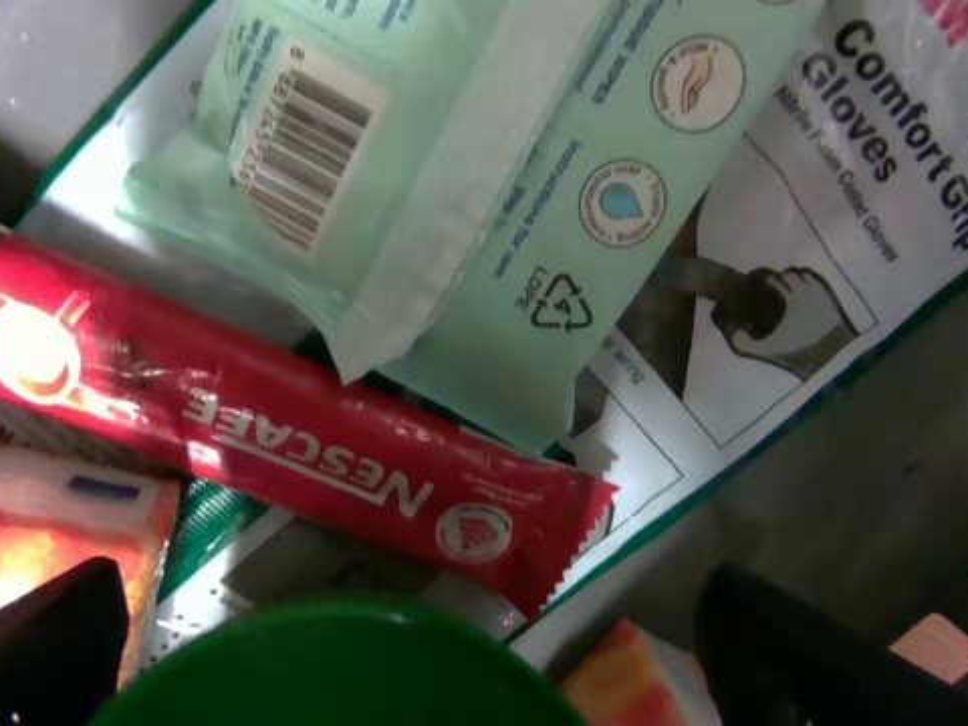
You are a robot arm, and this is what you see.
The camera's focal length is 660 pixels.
Operator: Suppose a robot must pull the red nescafe sachet located at 218,412, not push it, so it ends up further off-centre in the image. Which side of the red nescafe sachet located at 218,412 should the gripper hold, left or right?
Robot: Left
Operator: Counting pixel rows from the top of the image, which of the green wipes pack located at 442,182 or the red nescafe sachet located at 218,412 has the higher row index?
Robot: The red nescafe sachet
Operator: Suppose someone mistakenly exchanged the positions of the red nescafe sachet located at 218,412 and the green wipes pack located at 442,182. Would the red nescafe sachet located at 218,412 end up on the left or right of the green wipes pack located at 442,182 from this camera's view?
Robot: Right
Operator: If a horizontal line sweeps down the photo from its top edge, which would it touch first, the green wipes pack located at 442,182 or the red nescafe sachet located at 218,412?
Robot: The green wipes pack
